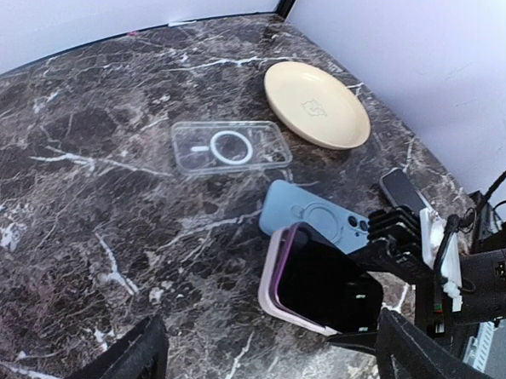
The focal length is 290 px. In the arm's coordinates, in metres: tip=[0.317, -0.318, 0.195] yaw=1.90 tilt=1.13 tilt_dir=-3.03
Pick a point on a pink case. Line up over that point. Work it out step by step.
Pink case: at (264, 295)
Where the gripper would land: (190, 353)
Gap right in the picture ≈ 0.039 m
Gap up in the picture ≈ 0.042 m
Picture right, in the arm's axes = (cos(yaw), sin(yaw)) = (cos(1.90), sin(1.90)) = (-0.323, 0.946)
Picture up, in the arm's axes = (-sin(yaw), cos(yaw)) = (-0.946, -0.323)
Move = gap right · picture right + gap up · picture up = 0.039 · (-0.323, 0.946) + 0.042 · (-0.946, -0.323) = (-0.052, 0.023) m
New position = tip + move = (0.317, -0.318) + (-0.052, 0.023) = (0.265, -0.295) m
Distance to move = √((-0.052)² + 0.023²) = 0.057 m
Lined up before the move (within 0.02 m)? 0.057 ≥ 0.02, so no
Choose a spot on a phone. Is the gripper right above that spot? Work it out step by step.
Phone: at (288, 205)
Where the gripper would land: (190, 353)
Gap right in the picture ≈ 0.094 m
Gap up in the picture ≈ 0.170 m
Picture right, in the arm's axes = (cos(yaw), sin(yaw)) = (cos(1.90), sin(1.90)) = (-0.323, 0.946)
Picture up, in the arm's axes = (-sin(yaw), cos(yaw)) = (-0.946, -0.323)
Move = gap right · picture right + gap up · picture up = 0.094 · (-0.323, 0.946) + 0.170 · (-0.946, -0.323) = (-0.191, 0.034) m
New position = tip + move = (0.317, -0.318) + (-0.191, 0.034) = (0.126, -0.284) m
Distance to move = √((-0.191)² + 0.034²) = 0.194 m
Lined up (within 0.02 m)? 0.194 ≥ 0.02, so no
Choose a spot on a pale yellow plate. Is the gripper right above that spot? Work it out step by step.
Pale yellow plate: at (311, 101)
Where the gripper would land: (190, 353)
Gap right in the picture ≈ 0.150 m
Gap up in the picture ≈ 0.392 m
Picture right, in the arm's axes = (cos(yaw), sin(yaw)) = (cos(1.90), sin(1.90)) = (-0.323, 0.946)
Picture up, in the arm's axes = (-sin(yaw), cos(yaw)) = (-0.946, -0.323)
Move = gap right · picture right + gap up · picture up = 0.150 · (-0.323, 0.946) + 0.392 · (-0.946, -0.323) = (-0.419, 0.015) m
New position = tip + move = (0.317, -0.318) + (-0.419, 0.015) = (-0.102, -0.303) m
Distance to move = √((-0.419)² + 0.015²) = 0.419 m
Lined up (within 0.02 m)? 0.419 ≥ 0.02, so no
